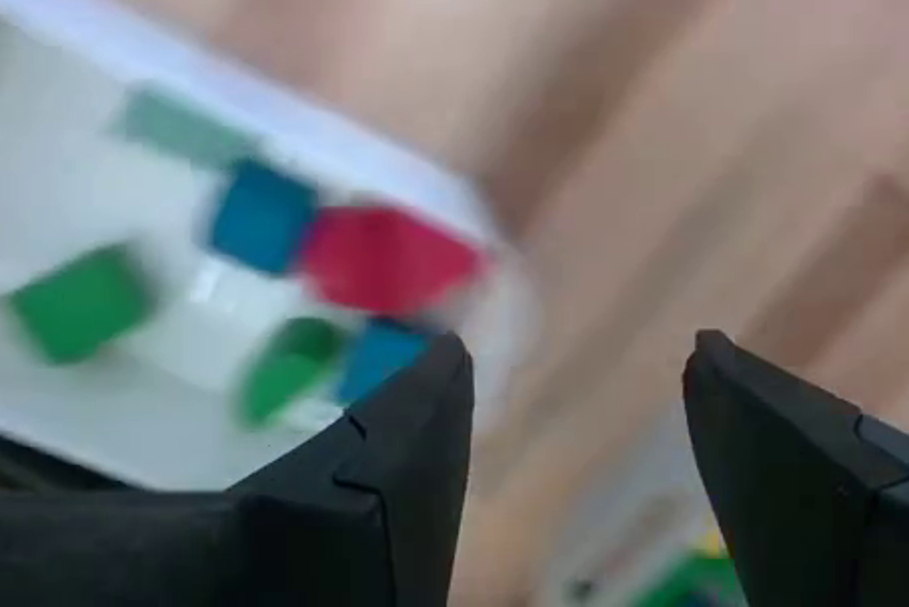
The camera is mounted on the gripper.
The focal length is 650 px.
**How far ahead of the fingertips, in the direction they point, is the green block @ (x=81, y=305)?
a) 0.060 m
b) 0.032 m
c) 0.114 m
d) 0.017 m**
c) 0.114 m

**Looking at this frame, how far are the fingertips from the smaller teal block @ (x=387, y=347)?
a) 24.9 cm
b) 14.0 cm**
b) 14.0 cm

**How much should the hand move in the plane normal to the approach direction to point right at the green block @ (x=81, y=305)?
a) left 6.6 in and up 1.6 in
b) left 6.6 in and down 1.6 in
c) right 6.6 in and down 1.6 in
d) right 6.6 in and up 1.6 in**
b) left 6.6 in and down 1.6 in

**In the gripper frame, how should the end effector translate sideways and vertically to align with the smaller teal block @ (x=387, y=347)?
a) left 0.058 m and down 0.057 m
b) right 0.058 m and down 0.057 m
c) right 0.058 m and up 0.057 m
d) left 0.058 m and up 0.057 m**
a) left 0.058 m and down 0.057 m

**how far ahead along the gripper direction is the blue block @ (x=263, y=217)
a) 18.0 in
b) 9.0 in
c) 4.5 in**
c) 4.5 in

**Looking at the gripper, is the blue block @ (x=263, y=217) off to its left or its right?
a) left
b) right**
a) left

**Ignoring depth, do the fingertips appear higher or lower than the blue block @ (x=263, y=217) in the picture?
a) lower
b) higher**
a) lower

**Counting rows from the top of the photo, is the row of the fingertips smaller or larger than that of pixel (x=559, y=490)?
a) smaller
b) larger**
a) smaller

